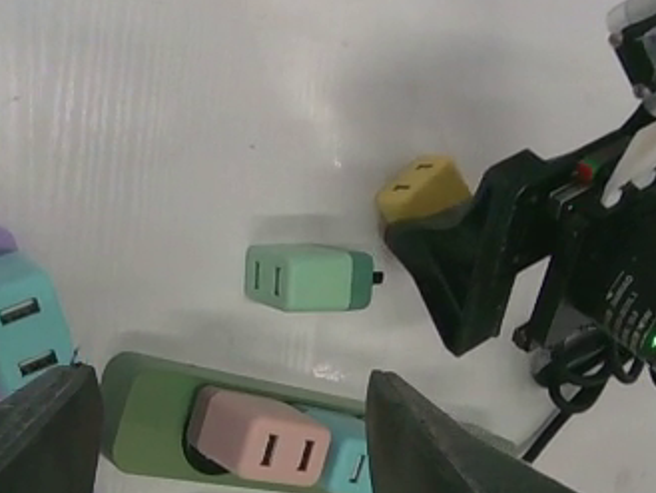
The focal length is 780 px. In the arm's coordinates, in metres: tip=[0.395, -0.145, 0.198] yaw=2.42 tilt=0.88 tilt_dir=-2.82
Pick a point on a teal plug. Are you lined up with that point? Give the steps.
Teal plug: at (12, 318)
Where the gripper would land if it went straight down: (55, 294)
Offset right in the picture ≈ -0.014 m
Offset up in the picture ≈ -0.007 m
Picture right, in the arm's axes = (cos(yaw), sin(yaw)) = (cos(2.42), sin(2.42)) = (-0.751, 0.661)
Picture up, in the arm's axes = (-sin(yaw), cos(yaw)) = (-0.661, -0.751)
Move = offset right × picture right + offset up × picture up = -0.014 × (-0.751, 0.661) + (-0.007) × (-0.661, -0.751) = (0.015, -0.004) m
Target = tip + move = (0.395, -0.145) + (0.015, -0.004) = (0.410, -0.149) m
Length of the move = √(0.015² + (-0.004)²) = 0.016 m
Lined up (within 0.02 m)? 0.016 < 0.02, so yes
